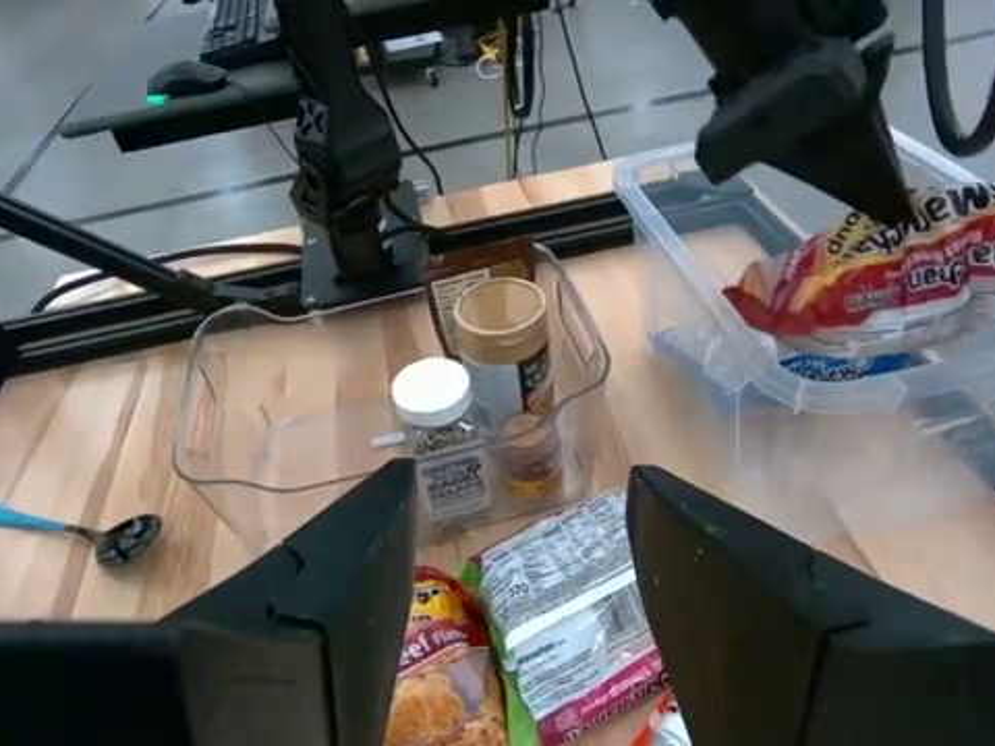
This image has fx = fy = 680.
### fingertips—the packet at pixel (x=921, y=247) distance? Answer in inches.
11.0 inches.

